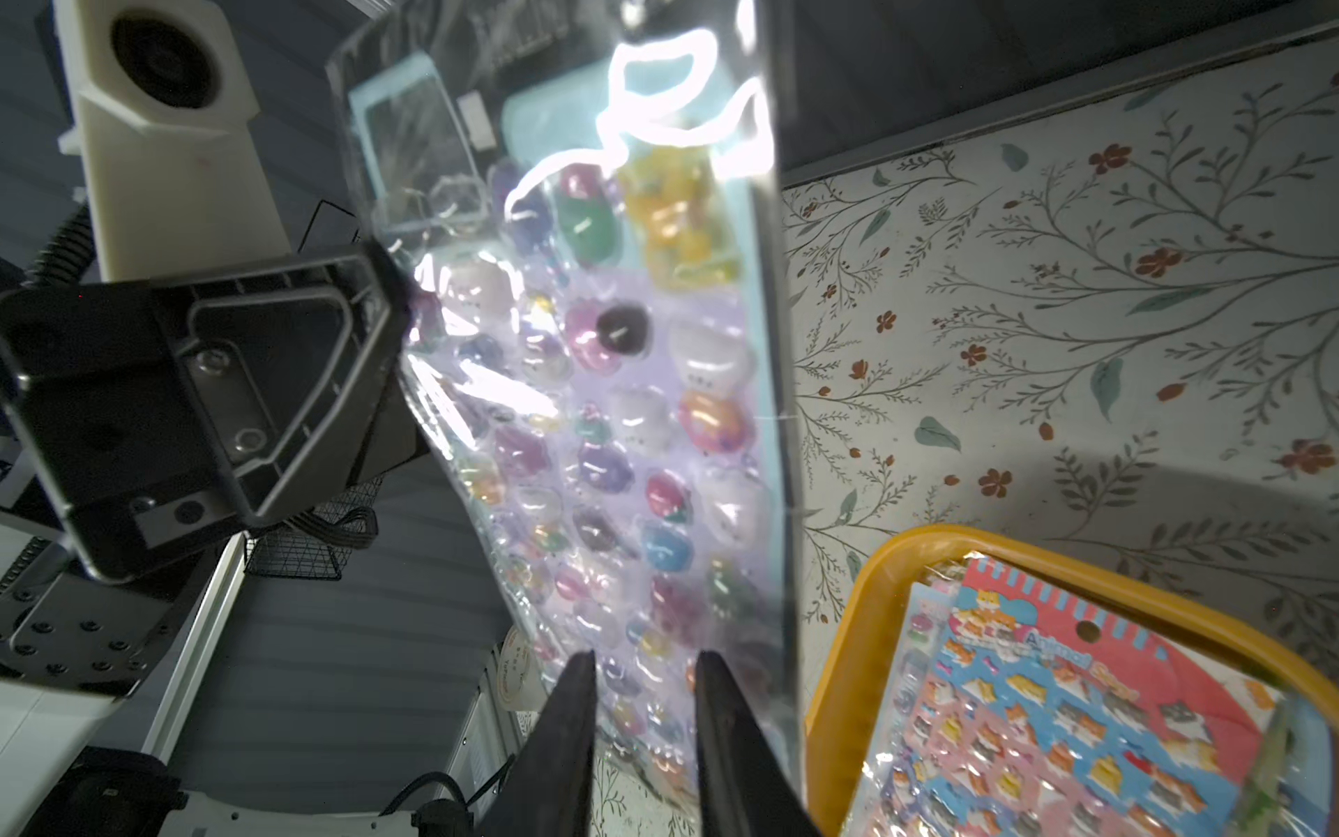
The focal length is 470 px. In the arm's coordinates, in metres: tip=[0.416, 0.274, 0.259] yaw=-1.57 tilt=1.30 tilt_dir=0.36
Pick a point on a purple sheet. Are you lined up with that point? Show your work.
Purple sheet: pixel (615, 363)
Where the gripper would land, going straight down: (1023, 745)
Offset right in the image ≈ 0.036 m (measured parallel to the ground, though from here the point appears left of the landing spot)
Offset up in the image ≈ 0.033 m
Image right, in the arm's axes = (cos(yaw), sin(yaw)) = (cos(-1.57), sin(-1.57)) = (0.001, -1.000)
Image up, in the arm's axes = (-sin(yaw), cos(yaw)) = (1.000, 0.001)
Move = offset right · image right + offset up · image up = 0.036 · (0.001, -1.000) + 0.033 · (1.000, 0.001) = (0.033, -0.036) m
Goal = tip + move = (0.416, 0.274) + (0.033, -0.036) = (0.449, 0.238) m
Length of the move = √(0.033² + (-0.036)²) = 0.049 m
Lined up (within 0.02 m)? 0.049 ≥ 0.02, so no
